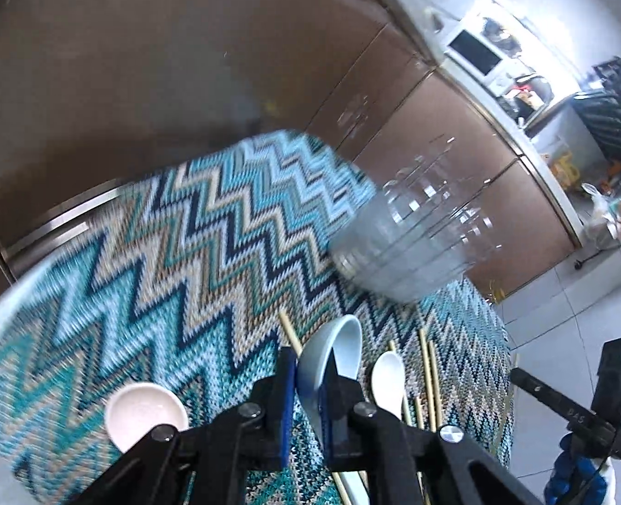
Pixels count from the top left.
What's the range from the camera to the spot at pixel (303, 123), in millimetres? 524 millimetres
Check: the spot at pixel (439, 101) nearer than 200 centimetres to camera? Yes
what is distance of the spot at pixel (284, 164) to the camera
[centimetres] 36.8 centimetres
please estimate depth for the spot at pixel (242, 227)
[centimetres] 26.4 centimetres
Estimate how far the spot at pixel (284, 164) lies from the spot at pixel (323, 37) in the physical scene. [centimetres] 20.3 centimetres
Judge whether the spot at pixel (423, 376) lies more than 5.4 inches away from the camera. Yes
